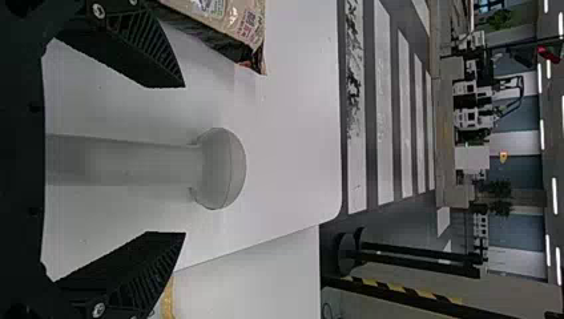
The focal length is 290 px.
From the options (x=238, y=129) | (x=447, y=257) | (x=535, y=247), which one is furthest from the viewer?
(x=535, y=247)

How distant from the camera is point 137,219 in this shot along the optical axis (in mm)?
235

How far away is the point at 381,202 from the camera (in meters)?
3.03

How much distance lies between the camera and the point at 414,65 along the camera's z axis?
4.56 metres

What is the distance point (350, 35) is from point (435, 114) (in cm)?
430.9

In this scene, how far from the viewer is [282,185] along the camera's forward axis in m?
0.39

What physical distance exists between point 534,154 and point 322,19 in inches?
606.56

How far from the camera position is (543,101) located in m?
10.76

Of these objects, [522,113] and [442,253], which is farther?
[522,113]

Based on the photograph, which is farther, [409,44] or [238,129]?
[409,44]

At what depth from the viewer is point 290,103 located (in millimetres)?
411

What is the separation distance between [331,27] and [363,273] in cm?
220.3

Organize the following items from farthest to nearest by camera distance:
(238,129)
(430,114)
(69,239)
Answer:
(430,114) → (238,129) → (69,239)

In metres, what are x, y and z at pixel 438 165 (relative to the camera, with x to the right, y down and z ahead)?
(3.097, 0.148, 5.872)

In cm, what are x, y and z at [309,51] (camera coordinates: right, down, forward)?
(3.6, -17.1, 46.0)

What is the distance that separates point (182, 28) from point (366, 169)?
259.4 centimetres

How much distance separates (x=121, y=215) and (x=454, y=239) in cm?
1038.8

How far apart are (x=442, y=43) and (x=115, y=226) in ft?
24.78

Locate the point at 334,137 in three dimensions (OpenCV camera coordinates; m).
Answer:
(0.086, -0.037, 0.518)

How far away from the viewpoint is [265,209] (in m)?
0.36

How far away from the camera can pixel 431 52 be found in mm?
5759

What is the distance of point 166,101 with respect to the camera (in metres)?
0.26
